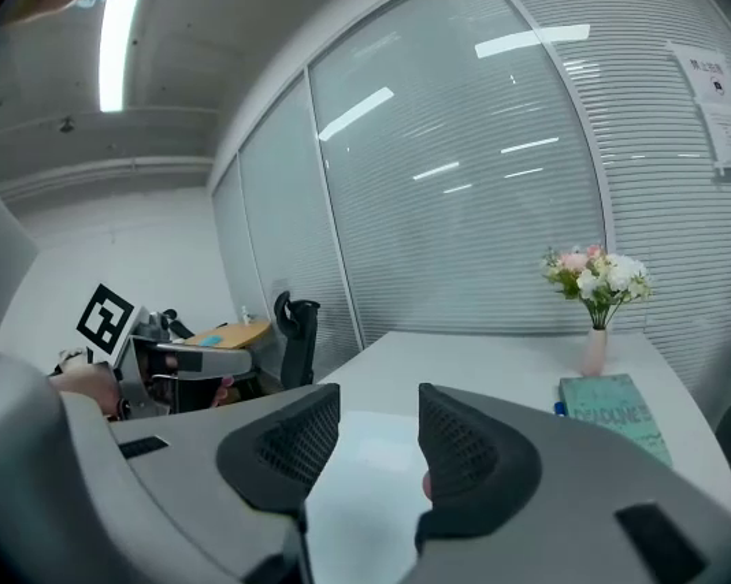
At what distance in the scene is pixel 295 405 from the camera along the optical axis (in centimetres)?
8.8

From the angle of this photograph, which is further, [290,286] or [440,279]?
[290,286]

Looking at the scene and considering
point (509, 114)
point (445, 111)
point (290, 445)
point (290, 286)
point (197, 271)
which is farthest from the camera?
point (197, 271)

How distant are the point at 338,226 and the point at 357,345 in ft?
2.314

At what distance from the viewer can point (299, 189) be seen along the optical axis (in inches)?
48.13

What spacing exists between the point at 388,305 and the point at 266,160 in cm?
149.2

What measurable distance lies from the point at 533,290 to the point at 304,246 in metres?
1.260

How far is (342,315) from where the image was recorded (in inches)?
49.11

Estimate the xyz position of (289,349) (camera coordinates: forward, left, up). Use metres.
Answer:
(1.057, 0.404, -0.308)

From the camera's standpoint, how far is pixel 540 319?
2.036 ft

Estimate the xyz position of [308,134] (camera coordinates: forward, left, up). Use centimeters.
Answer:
(106.5, 35.9, 96.9)

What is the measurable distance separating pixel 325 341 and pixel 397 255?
84.7cm

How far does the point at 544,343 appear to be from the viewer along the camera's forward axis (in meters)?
0.564

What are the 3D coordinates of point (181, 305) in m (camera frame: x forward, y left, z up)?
(2.288, 2.489, -0.210)

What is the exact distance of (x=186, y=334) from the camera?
2.180 metres

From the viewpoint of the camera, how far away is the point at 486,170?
61.0 cm

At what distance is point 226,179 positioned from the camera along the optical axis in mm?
2002

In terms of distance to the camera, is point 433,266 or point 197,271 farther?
point 197,271

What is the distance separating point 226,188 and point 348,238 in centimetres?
204.8

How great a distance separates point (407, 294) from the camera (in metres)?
0.949

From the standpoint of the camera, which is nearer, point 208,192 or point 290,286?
point 290,286

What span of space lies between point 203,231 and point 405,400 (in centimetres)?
332.6

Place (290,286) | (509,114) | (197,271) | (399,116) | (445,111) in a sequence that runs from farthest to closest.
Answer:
(197,271), (290,286), (399,116), (445,111), (509,114)
